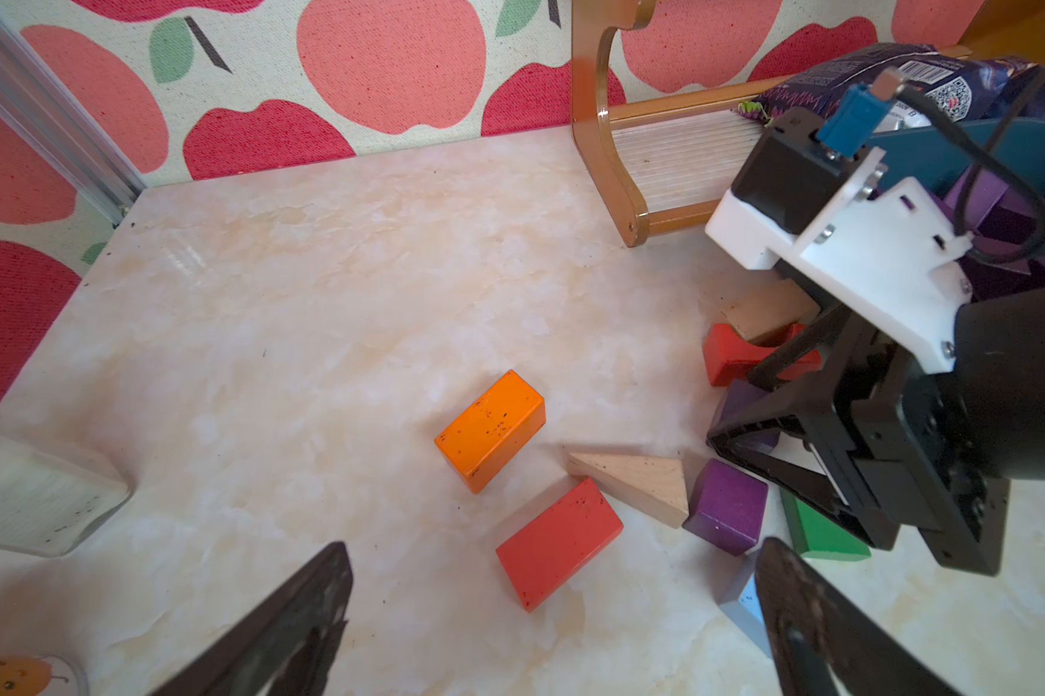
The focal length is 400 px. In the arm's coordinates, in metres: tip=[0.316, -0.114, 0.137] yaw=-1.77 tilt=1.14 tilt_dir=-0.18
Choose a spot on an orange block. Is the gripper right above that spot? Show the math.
Orange block: pixel (485, 436)
Going straight down, the gripper lands at: (558, 612)
Offset right in the image ≈ -0.038 m
Offset up in the image ≈ 0.073 m
Image right, in the arm's axes = (cos(yaw), sin(yaw)) = (cos(-1.77), sin(-1.77)) = (-0.198, -0.980)
Image up, in the arm's axes = (-sin(yaw), cos(yaw)) = (0.980, -0.198)
Move = offset right × image right + offset up × image up = -0.038 × (-0.198, -0.980) + 0.073 × (0.980, -0.198) = (0.079, 0.023) m
Goal = tip + move = (0.316, -0.114) + (0.079, 0.023) = (0.395, -0.091) m
Distance to move = √(0.079² + 0.023²) = 0.082 m
Lined up (within 0.02 m)? 0.082 ≥ 0.02, so no
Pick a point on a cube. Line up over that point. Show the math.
Cube: pixel (728, 501)
Going straight down, the gripper lands at: (558, 612)
Offset right in the image ≈ 0.082 m
Offset up in the image ≈ 0.038 m
Image right, in the arm's axes = (cos(yaw), sin(yaw)) = (cos(-1.77), sin(-1.77)) = (-0.198, -0.980)
Image up, in the arm's axes = (-sin(yaw), cos(yaw)) = (0.980, -0.198)
Move = offset right × image right + offset up × image up = 0.082 × (-0.198, -0.980) + 0.038 × (0.980, -0.198) = (0.021, -0.088) m
Goal = tip + move = (0.316, -0.114) + (0.021, -0.088) = (0.337, -0.202) m
Distance to move = √(0.021² + (-0.088)²) = 0.090 m
Lined up before the move (within 0.02 m)? 0.090 ≥ 0.02, so no
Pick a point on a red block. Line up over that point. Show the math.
Red block: pixel (557, 543)
Going straight down, the gripper lands at: (558, 612)
Offset right in the image ≈ 0.000 m
Offset up in the image ≈ 0.025 m
Image right, in the arm's axes = (cos(yaw), sin(yaw)) = (cos(-1.77), sin(-1.77)) = (-0.198, -0.980)
Image up, in the arm's axes = (-sin(yaw), cos(yaw)) = (0.980, -0.198)
Move = offset right × image right + offset up × image up = 0.000 × (-0.198, -0.980) + 0.025 × (0.980, -0.198) = (0.025, -0.005) m
Goal = tip + move = (0.316, -0.114) + (0.025, -0.005) = (0.341, -0.119) m
Distance to move = √(0.025² + (-0.005)²) = 0.025 m
Lined up before the move (within 0.02 m)? 0.025 ≥ 0.02, so no
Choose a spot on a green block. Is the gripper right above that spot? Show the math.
Green block: pixel (823, 541)
Going straight down, the gripper lands at: (558, 612)
Offset right in the image ≈ 0.128 m
Offset up in the image ≈ 0.025 m
Image right, in the arm's axes = (cos(yaw), sin(yaw)) = (cos(-1.77), sin(-1.77)) = (-0.198, -0.980)
Image up, in the arm's axes = (-sin(yaw), cos(yaw)) = (0.980, -0.198)
Move = offset right × image right + offset up × image up = 0.128 × (-0.198, -0.980) + 0.025 × (0.980, -0.198) = (-0.001, -0.130) m
Goal = tip + move = (0.316, -0.114) + (-0.001, -0.130) = (0.315, -0.244) m
Distance to move = √((-0.001)² + (-0.130)²) = 0.130 m
Lined up (within 0.02 m)? 0.130 ≥ 0.02, so no
